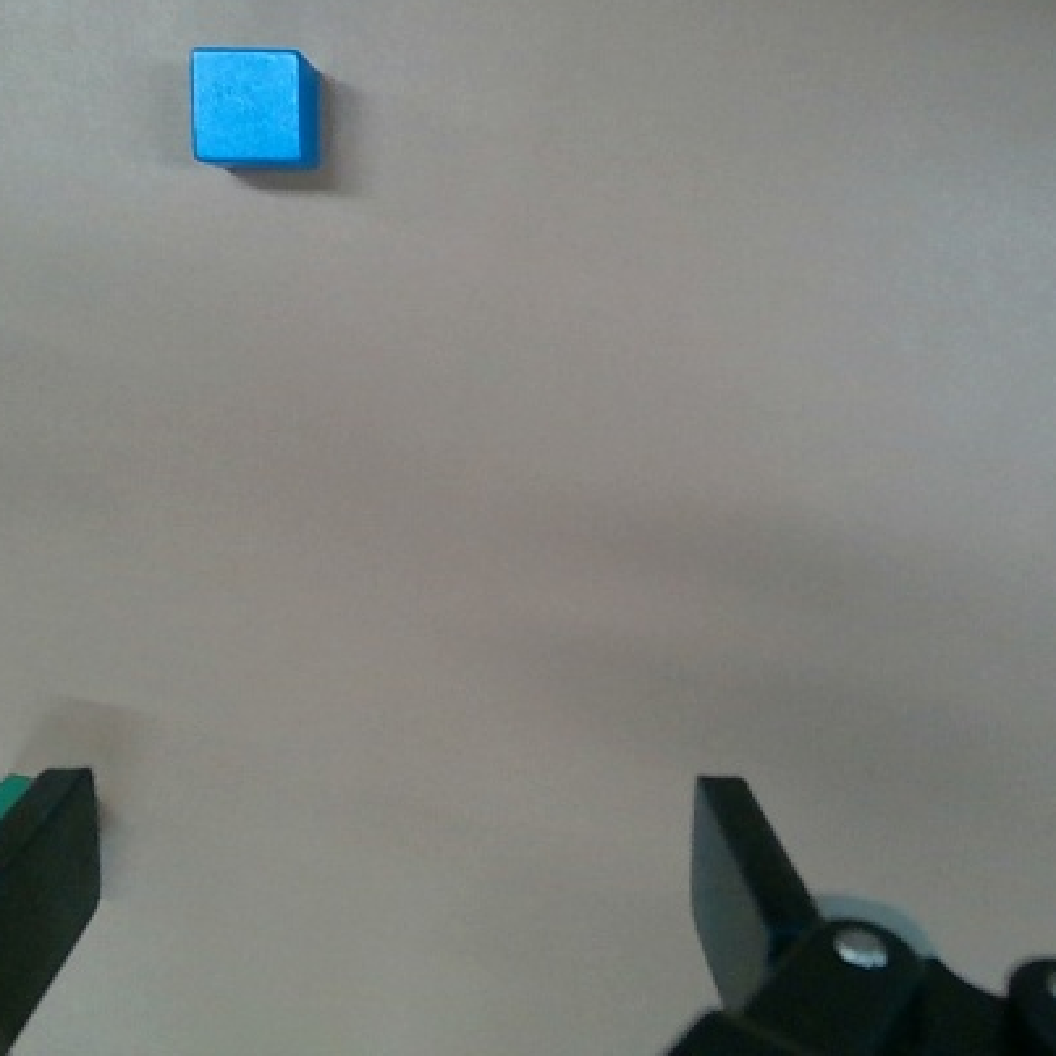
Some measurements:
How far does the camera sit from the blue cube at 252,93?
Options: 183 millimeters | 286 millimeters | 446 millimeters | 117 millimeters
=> 446 millimeters
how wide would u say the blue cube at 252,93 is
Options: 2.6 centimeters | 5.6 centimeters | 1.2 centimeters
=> 5.6 centimeters
